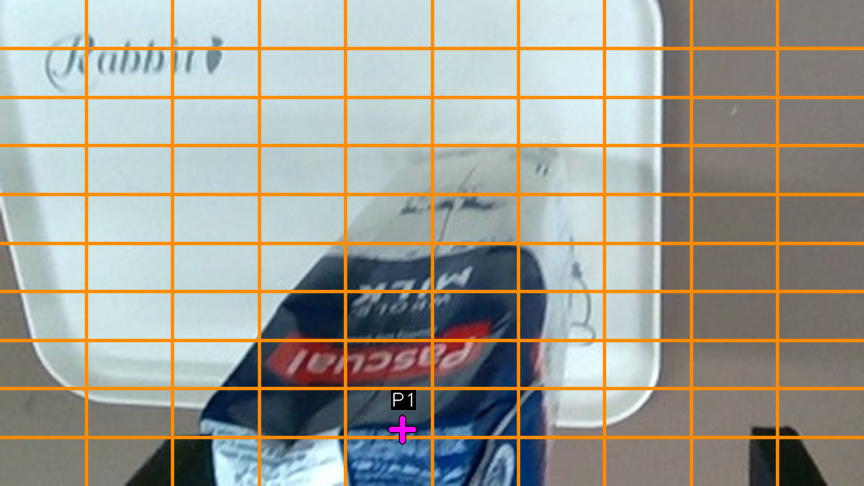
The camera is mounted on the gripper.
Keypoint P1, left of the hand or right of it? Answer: Should be left.
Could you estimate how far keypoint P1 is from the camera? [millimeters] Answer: I'd say 196 mm.
